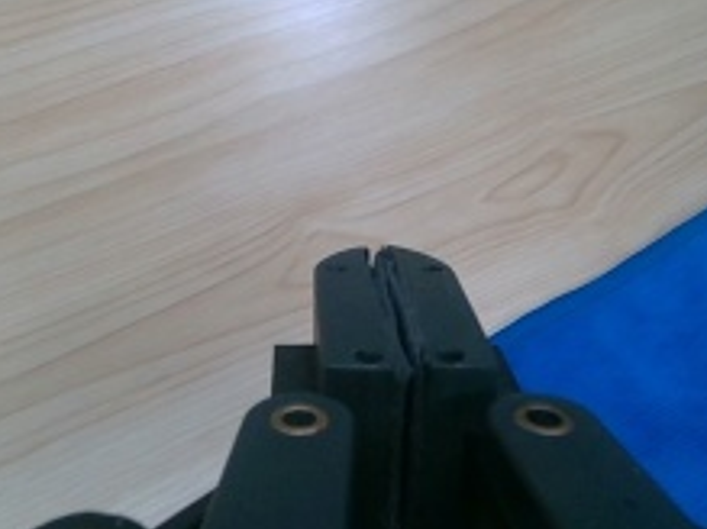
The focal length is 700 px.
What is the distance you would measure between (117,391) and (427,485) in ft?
0.335

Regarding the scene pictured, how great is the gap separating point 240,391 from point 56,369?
4.4cm

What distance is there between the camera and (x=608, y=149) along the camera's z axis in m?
0.236

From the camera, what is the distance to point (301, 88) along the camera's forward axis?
0.228 meters

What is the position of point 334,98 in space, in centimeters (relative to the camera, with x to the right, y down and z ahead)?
(-0.7, -5.4, 22.8)

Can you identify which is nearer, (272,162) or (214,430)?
(214,430)

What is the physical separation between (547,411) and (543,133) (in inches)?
6.80

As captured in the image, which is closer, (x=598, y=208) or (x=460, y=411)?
(x=460, y=411)

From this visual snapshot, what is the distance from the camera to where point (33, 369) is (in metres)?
0.161

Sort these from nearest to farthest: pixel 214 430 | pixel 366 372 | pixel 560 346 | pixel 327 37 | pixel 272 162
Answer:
pixel 366 372 < pixel 214 430 < pixel 560 346 < pixel 272 162 < pixel 327 37

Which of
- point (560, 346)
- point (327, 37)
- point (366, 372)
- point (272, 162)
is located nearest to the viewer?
point (366, 372)

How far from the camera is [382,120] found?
0.226 metres

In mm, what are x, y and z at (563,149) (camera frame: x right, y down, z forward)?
(67, -37, 232)

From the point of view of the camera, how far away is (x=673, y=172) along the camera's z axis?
235mm

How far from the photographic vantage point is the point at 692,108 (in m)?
0.254

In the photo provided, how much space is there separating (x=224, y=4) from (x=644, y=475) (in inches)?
8.77

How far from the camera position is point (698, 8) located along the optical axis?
290 mm

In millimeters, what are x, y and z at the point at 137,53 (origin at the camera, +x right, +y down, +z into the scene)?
(-71, -69, 225)

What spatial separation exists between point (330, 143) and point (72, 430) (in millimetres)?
113

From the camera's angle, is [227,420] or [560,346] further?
[560,346]

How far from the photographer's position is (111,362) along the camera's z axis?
0.544 feet

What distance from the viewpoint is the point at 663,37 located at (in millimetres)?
275
